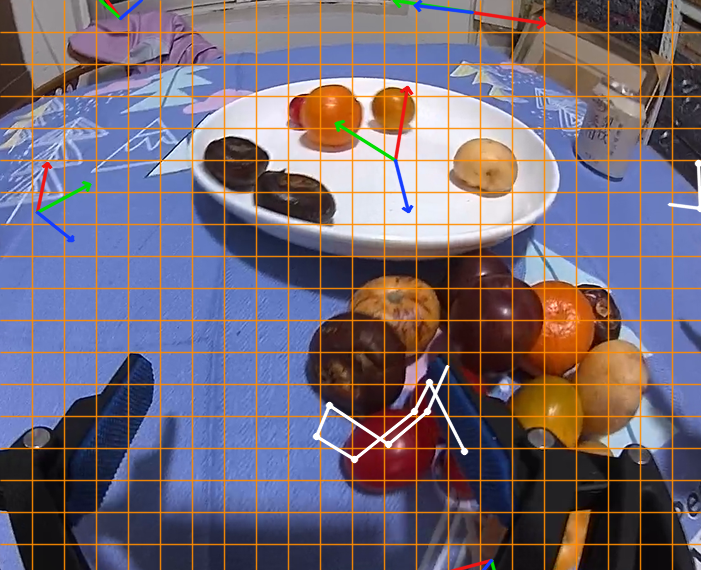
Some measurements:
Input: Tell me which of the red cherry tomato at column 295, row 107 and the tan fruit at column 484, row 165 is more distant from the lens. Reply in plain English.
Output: That's the red cherry tomato.
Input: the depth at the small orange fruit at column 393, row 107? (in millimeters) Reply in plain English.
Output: 291 mm.
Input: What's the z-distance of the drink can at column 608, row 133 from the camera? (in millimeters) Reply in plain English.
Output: Its depth is about 294 mm.
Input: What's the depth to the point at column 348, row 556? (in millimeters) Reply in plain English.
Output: The depth is 118 mm.
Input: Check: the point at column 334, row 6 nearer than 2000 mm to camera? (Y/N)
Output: Y
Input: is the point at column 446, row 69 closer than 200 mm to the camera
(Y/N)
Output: N
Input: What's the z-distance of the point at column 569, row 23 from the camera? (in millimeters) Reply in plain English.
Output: Somewhere near 1004 mm.
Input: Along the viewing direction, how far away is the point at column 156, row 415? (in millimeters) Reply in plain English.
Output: About 145 mm.
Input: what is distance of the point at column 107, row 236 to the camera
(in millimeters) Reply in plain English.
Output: Somewhere near 216 mm.
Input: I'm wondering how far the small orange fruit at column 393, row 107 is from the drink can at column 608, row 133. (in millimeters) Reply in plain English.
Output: Estimated: 219 mm.
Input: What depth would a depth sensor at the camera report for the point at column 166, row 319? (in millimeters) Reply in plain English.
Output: 179 mm, roughly.
